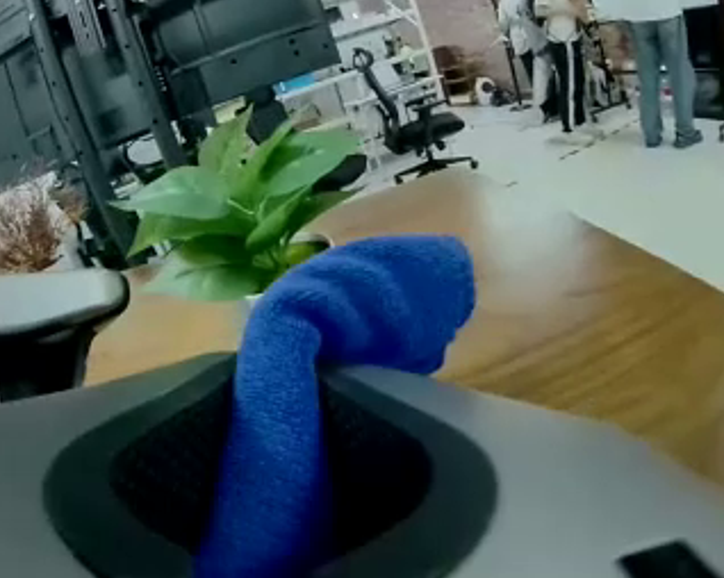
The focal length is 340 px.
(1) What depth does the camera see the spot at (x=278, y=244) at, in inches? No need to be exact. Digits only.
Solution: 9
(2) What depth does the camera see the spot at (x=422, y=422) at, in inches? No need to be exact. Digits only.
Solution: 3
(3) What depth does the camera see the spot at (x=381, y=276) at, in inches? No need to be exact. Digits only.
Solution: 4
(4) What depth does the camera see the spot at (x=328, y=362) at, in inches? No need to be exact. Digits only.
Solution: 4
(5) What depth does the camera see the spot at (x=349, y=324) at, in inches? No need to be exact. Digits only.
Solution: 4
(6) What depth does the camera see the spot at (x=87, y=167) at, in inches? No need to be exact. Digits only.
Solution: 23
